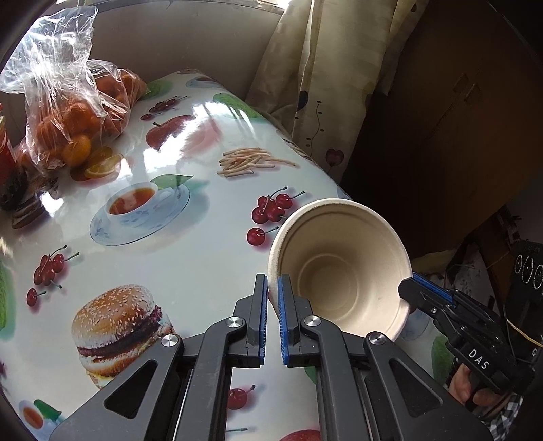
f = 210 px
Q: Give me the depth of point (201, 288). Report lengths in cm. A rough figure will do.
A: 16
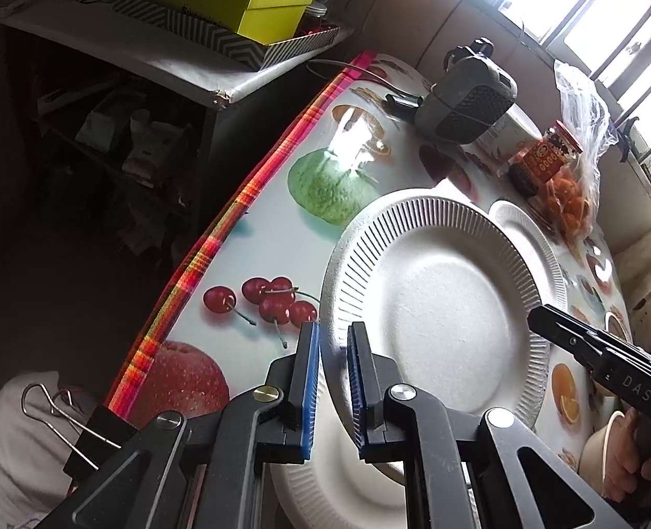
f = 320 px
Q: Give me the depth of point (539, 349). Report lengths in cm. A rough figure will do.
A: 17
